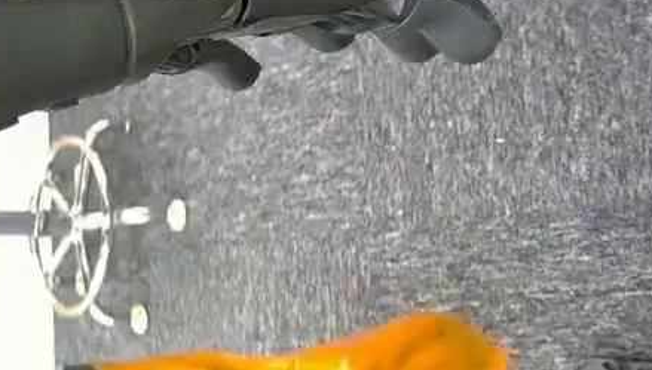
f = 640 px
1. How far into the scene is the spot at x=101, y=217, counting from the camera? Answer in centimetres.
116.7 centimetres
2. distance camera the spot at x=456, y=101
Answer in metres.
0.727 metres
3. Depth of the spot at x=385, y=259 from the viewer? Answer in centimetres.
78.3 centimetres
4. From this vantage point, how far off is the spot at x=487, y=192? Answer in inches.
27.5 inches
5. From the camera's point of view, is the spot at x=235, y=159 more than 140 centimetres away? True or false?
False
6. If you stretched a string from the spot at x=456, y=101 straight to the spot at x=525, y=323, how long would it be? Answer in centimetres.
25.7 centimetres
